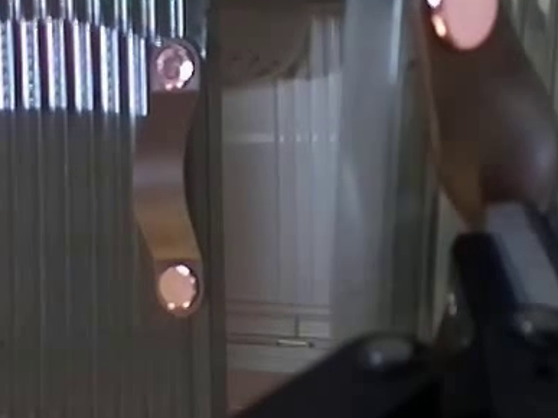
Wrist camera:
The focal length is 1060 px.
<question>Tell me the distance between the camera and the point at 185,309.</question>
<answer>Depth: 36.8 centimetres.</answer>
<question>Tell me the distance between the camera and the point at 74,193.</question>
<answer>Depth: 39.5 centimetres.</answer>
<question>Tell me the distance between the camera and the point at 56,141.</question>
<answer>Depth: 39.7 centimetres.</answer>
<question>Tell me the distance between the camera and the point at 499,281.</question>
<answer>Depth: 14.6 centimetres.</answer>
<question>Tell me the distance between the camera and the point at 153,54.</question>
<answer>Depth: 36.7 centimetres.</answer>
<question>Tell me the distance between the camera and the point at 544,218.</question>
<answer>Depth: 16.1 centimetres.</answer>
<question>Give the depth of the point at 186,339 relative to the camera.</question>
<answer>The point at 186,339 sits about 37.1 centimetres away.</answer>
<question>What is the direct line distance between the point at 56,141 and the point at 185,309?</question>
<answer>Close to 8.3 centimetres.</answer>
